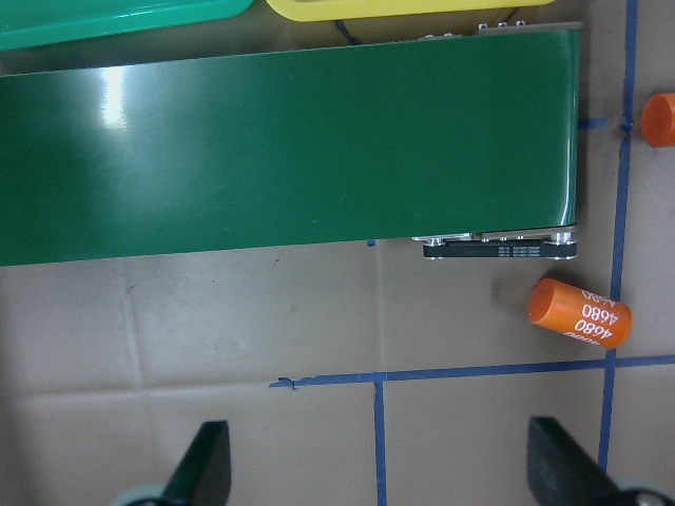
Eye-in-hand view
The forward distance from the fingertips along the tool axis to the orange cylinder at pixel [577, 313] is 28.8 cm.
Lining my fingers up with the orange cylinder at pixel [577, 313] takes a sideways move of 20.7 cm right.
